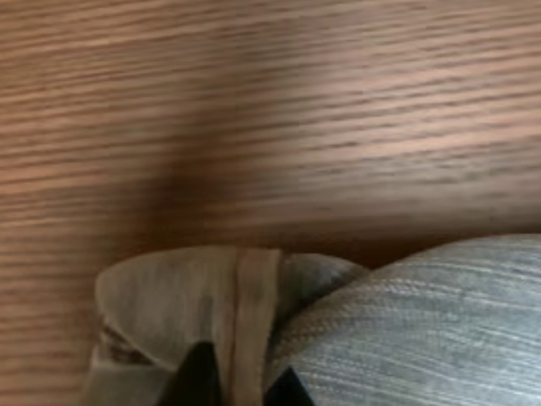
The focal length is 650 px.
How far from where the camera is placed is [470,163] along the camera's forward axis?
191 mm

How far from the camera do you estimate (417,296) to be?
0.578ft

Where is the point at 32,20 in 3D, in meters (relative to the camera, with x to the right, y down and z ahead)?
(-0.074, -0.056, 0.192)

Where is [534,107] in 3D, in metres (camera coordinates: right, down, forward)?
(0.077, -0.028, 0.189)

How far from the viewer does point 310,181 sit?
7.58 inches

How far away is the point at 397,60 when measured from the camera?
0.19m

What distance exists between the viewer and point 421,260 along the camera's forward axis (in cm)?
18.0

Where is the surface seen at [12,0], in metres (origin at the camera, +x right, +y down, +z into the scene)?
(-0.080, -0.063, 0.191)

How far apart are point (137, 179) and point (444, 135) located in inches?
3.63

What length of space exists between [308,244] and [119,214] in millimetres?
57

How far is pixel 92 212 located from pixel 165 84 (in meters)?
0.04

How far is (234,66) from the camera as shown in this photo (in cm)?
19.1

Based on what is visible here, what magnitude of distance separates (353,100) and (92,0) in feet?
0.28

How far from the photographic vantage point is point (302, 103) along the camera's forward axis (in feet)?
0.63

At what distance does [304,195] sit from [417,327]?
0.05 m

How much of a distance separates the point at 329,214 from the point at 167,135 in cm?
5.4

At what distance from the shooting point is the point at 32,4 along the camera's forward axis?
0.628ft

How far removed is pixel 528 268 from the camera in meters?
0.18
